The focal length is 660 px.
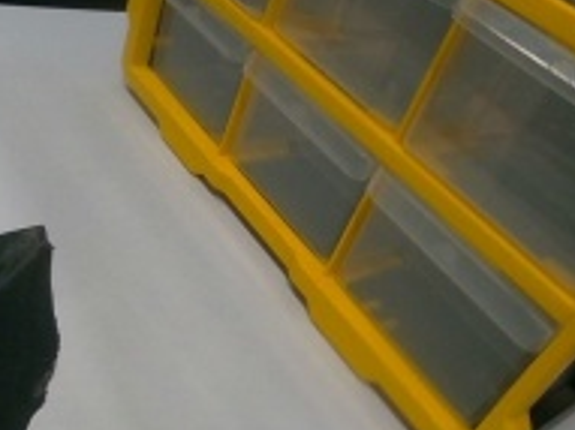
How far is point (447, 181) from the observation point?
12.47 inches

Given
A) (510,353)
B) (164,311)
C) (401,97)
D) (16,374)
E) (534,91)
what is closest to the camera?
(16,374)

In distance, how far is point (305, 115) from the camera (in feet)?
1.23

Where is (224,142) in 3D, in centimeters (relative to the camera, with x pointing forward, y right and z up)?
(44.3, -4.3, 4.9)

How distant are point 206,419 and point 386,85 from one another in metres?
0.19

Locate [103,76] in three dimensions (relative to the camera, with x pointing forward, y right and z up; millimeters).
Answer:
(528, -150, 112)

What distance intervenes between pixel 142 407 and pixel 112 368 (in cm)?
2.6

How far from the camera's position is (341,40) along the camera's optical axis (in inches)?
14.07

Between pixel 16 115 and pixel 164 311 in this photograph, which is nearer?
pixel 164 311

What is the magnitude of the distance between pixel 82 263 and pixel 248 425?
130 millimetres

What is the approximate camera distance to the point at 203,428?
306mm

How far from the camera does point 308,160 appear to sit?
387 millimetres

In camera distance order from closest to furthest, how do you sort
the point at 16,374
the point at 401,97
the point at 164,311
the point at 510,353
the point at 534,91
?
the point at 16,374, the point at 534,91, the point at 510,353, the point at 401,97, the point at 164,311

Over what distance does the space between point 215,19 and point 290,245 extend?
0.16 metres

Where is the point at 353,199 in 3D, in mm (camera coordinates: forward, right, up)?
(364, 36, 8)

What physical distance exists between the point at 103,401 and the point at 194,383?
46 mm

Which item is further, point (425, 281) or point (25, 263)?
point (425, 281)

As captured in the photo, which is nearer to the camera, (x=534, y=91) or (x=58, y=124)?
(x=534, y=91)

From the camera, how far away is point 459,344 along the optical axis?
0.32m

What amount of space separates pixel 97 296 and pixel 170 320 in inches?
1.60

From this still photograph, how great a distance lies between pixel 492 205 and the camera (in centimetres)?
30.1

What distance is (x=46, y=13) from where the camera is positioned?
581 mm

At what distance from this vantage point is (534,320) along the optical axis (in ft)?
0.93
